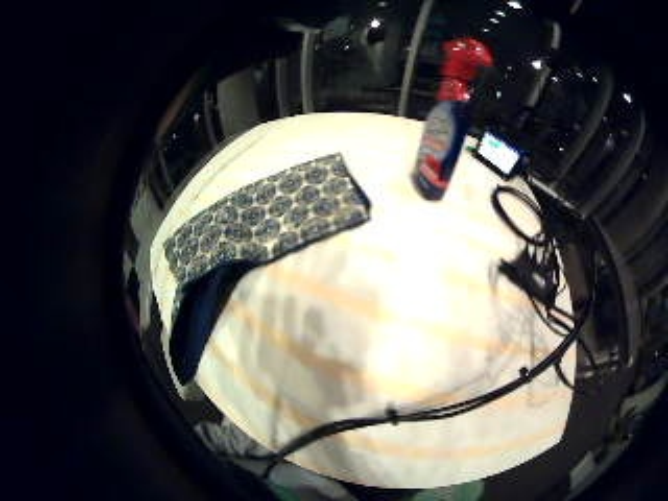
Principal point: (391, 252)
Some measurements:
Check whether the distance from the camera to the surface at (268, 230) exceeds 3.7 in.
Yes
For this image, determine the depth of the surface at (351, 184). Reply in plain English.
The surface at (351, 184) is at a depth of 9.1 in.
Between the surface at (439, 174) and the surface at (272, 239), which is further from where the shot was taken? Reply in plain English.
Checking the surface at (272, 239) against the surface at (439, 174), the farther from the camera turns out to be the surface at (439, 174).
